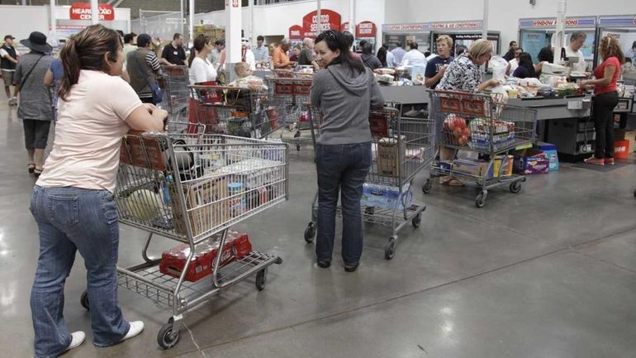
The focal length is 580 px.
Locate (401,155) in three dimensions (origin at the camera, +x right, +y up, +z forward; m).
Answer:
(0.64, 0.18, 4.45)

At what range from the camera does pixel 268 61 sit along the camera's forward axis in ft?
50.8

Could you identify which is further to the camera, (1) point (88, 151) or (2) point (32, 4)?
(2) point (32, 4)

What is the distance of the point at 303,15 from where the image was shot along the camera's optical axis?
24.4 metres

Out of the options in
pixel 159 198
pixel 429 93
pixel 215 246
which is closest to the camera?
pixel 159 198

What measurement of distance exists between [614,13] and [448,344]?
47.3ft

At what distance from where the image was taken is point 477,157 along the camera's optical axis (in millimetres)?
8008

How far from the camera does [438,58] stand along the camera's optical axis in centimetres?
784

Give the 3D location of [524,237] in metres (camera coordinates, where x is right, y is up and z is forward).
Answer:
(1.78, -0.51, 4.98)

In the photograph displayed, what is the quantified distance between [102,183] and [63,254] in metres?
0.45

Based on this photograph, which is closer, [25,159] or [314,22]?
[25,159]

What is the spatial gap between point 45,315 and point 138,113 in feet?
3.58

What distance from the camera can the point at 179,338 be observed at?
3.14 meters

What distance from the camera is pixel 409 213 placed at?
5035 mm

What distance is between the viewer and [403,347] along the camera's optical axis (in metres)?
3.11

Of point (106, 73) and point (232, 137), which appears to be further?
point (232, 137)

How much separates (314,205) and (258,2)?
27.6 m

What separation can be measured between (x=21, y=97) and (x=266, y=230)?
11.5ft

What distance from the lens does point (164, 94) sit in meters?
9.82

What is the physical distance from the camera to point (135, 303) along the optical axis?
3566 millimetres

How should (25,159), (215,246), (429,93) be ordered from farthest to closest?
(25,159)
(429,93)
(215,246)

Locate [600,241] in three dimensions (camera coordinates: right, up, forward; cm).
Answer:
(241, -53, 492)

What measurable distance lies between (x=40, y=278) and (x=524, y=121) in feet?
17.6
